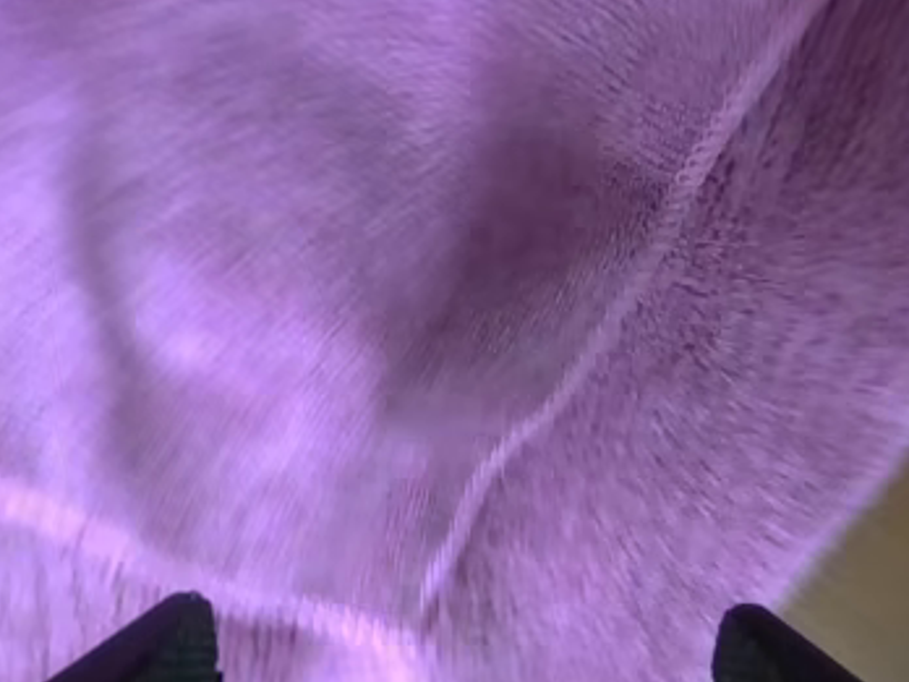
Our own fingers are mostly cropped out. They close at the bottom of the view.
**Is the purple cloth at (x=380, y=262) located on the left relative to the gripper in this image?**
Yes

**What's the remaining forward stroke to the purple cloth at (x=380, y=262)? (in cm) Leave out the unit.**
8.0

